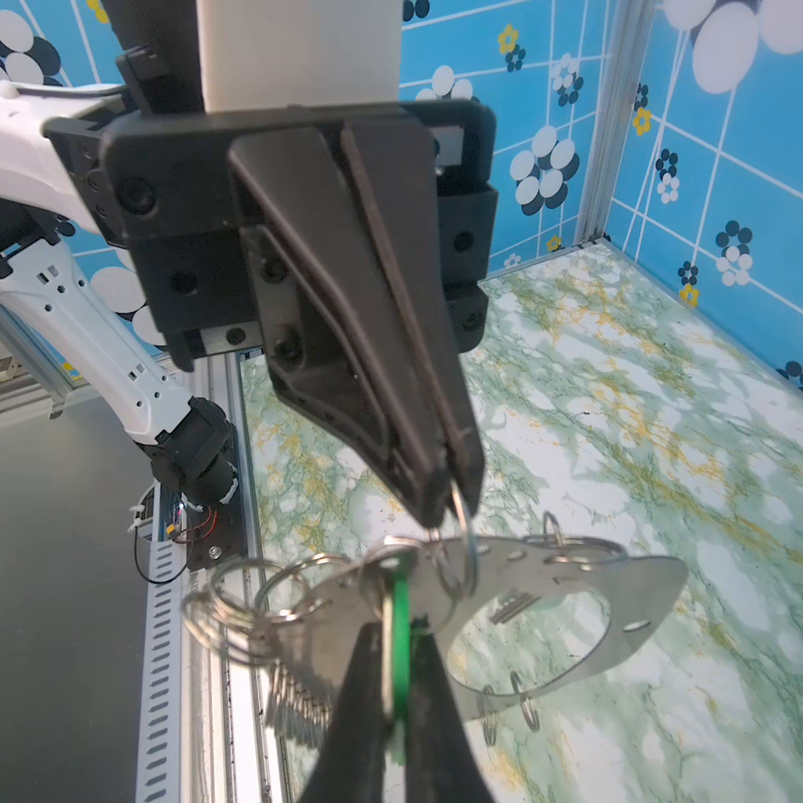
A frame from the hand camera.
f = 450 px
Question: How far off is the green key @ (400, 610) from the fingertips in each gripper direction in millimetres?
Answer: Right 4 millimetres, up 10 millimetres, back 0 millimetres.

